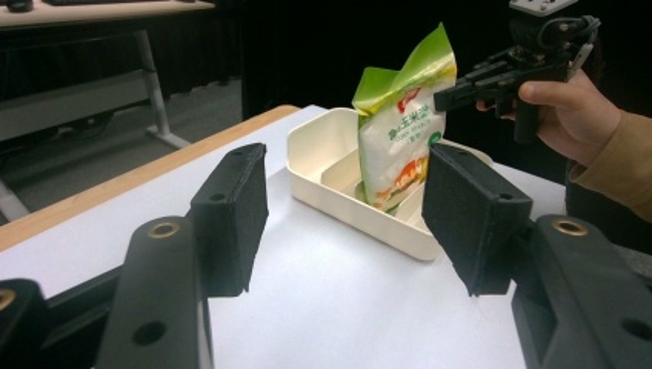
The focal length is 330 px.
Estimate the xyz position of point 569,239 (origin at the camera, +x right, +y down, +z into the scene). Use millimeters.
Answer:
(51, 11, 69)

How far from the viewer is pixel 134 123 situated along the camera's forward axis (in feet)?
6.869

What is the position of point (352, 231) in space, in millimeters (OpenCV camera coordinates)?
(34, 59, 421)

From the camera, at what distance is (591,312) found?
0.170 feet

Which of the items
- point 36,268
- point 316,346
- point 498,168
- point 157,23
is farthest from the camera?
point 157,23

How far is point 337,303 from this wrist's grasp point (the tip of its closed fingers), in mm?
258

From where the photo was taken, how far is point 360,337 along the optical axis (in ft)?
1.000

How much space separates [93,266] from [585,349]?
1.371ft

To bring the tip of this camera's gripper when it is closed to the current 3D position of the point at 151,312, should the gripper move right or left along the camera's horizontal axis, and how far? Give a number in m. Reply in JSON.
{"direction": "left", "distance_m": 0.033}

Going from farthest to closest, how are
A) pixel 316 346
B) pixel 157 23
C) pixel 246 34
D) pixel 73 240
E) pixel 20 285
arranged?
pixel 246 34 > pixel 157 23 > pixel 73 240 > pixel 316 346 > pixel 20 285

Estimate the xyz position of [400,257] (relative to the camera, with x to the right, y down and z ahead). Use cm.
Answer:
(8.7, 8.5, 38.9)

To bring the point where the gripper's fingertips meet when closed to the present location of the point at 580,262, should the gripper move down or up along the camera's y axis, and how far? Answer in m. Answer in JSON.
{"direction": "down", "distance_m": 0.019}

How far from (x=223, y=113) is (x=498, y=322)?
2267 millimetres

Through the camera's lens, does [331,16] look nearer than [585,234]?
No

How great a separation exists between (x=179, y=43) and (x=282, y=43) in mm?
1352

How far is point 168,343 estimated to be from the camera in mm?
49

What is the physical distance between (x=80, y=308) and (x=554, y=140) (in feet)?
1.510

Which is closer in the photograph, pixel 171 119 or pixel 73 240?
pixel 73 240

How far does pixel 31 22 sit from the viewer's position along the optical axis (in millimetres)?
906

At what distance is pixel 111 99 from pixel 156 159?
0.354 m

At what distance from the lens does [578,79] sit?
345 millimetres

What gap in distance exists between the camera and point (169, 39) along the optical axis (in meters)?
2.272

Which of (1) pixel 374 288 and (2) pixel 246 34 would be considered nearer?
(1) pixel 374 288

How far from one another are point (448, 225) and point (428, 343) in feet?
0.832

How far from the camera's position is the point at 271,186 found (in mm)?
489

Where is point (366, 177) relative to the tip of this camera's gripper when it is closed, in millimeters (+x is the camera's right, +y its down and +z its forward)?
(42, -4, 281)

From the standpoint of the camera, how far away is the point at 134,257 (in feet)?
0.214
